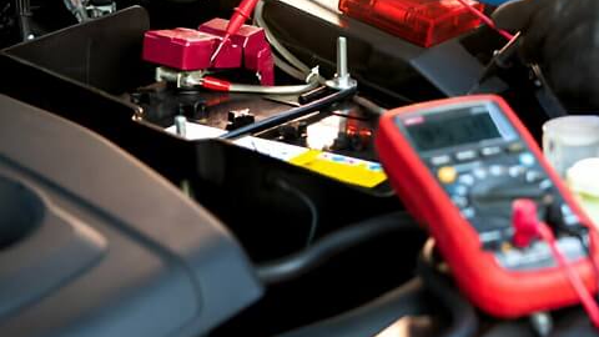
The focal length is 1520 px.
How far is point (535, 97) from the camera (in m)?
1.287
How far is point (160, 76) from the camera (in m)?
1.217
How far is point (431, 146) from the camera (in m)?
0.985
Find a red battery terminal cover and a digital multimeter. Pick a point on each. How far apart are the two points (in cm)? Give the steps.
Red battery terminal cover: at (409, 13), depth ≈ 129.8 cm
Digital multimeter: at (481, 197), depth ≈ 95.3 cm
Difference across the image ≈ 13.4 cm
Depth difference = 129.8 - 95.3 = 34.5 cm
Straight-line distance = sqrt(difference across the image^2 + depth difference^2) = sqrt(13.4^2 + 34.5^2) = 37.0 cm
